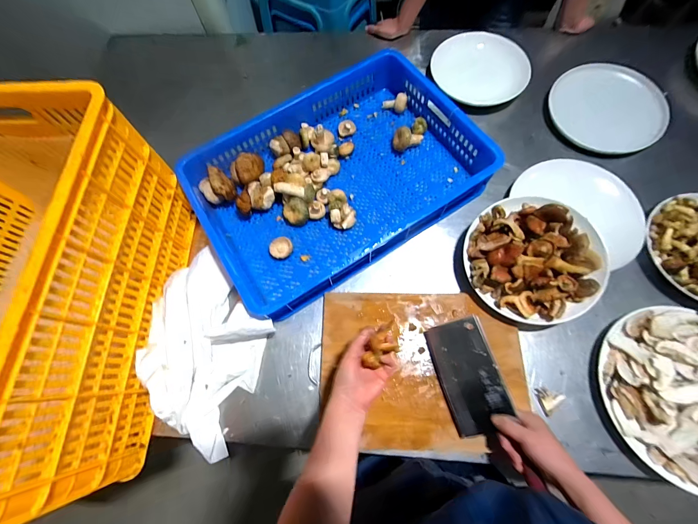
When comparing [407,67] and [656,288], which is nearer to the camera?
[656,288]

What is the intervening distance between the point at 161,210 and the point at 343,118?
49.6 cm

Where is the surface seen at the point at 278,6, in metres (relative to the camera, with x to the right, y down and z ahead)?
(-0.254, -0.919, 1.104)

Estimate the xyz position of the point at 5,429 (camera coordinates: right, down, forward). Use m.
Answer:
(-0.386, 0.188, 0.345)

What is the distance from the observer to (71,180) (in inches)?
16.12

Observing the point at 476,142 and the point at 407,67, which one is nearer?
the point at 476,142

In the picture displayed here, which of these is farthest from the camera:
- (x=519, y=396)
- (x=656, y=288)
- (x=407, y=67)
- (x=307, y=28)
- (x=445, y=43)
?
(x=307, y=28)

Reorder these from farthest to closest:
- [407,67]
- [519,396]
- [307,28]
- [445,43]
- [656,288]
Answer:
[307,28] > [445,43] > [407,67] > [656,288] > [519,396]

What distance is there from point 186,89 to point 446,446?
1.280 metres

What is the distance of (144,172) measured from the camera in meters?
0.558

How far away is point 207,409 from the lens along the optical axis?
1.852ft

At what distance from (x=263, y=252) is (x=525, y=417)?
1.876 feet

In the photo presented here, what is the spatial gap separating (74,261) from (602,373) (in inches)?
34.05

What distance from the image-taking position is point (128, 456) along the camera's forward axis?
1.755 ft

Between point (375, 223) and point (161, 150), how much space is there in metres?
0.886

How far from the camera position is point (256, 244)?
27.01 inches

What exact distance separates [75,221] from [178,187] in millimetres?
247

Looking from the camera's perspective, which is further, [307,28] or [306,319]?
[307,28]

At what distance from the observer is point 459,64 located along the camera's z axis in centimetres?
86.0

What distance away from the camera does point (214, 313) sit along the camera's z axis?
0.619 m

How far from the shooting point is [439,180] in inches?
28.56

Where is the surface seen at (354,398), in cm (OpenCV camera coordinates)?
(0.8, 19.5, 44.0)

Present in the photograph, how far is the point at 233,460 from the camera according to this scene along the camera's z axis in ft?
3.878
